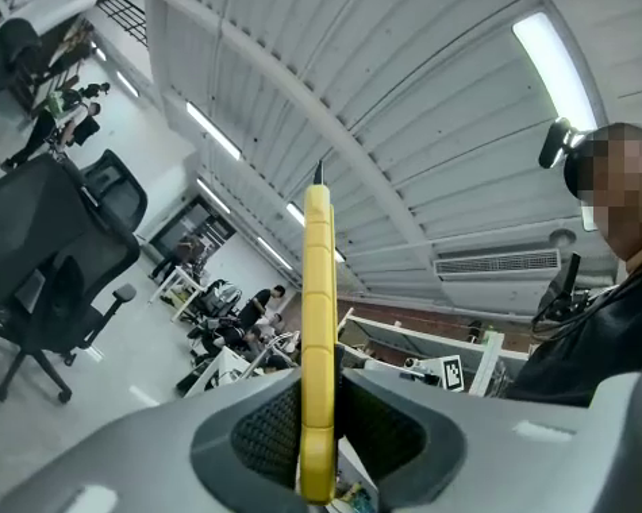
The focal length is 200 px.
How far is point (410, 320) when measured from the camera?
111.18 inches

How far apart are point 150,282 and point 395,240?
15.713 feet

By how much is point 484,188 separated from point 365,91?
128.1 cm

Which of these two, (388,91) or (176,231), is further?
(176,231)

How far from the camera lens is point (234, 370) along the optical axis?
0.998 m

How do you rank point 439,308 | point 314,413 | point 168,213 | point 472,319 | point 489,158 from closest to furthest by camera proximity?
point 314,413 → point 489,158 → point 472,319 → point 439,308 → point 168,213

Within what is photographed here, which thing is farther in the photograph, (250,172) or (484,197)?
(250,172)

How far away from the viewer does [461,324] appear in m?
2.132

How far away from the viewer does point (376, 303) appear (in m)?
3.604

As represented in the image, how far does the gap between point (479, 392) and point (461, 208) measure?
1554mm

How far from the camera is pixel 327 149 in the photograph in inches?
87.18

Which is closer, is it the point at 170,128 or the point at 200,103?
the point at 200,103

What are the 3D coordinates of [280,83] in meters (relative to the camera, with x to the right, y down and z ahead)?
(-0.389, -1.681, 1.637)

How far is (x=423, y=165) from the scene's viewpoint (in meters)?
1.653

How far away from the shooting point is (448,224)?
1.920 m

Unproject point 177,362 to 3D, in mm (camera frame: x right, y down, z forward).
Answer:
(-1753, 1273, 2007)

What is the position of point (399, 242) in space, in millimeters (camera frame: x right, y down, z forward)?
(1043, -196, 2625)

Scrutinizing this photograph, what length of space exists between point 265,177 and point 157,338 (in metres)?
3.061

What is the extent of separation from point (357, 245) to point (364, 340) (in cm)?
152.8

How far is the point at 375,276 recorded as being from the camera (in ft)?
12.140

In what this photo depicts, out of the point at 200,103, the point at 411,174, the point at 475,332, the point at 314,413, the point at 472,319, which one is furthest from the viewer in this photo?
the point at 200,103

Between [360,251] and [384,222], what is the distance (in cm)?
95.6

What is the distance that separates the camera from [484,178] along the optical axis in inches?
53.21
